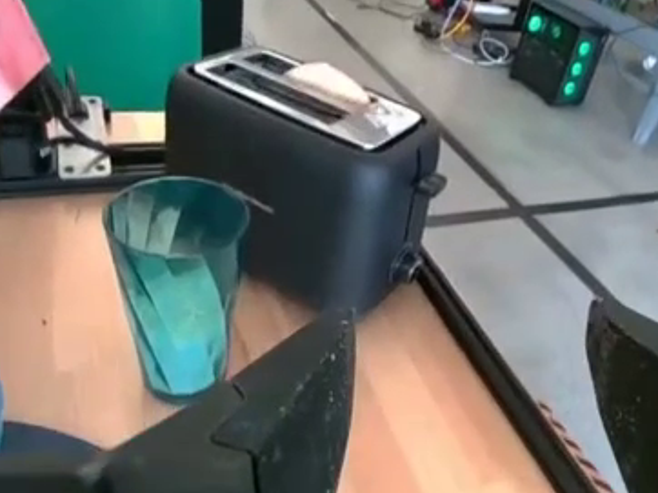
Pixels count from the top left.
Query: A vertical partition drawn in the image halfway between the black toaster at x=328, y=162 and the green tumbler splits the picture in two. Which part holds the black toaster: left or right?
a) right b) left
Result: a
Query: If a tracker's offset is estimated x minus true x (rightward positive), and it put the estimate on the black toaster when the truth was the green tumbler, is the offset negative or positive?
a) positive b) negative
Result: a
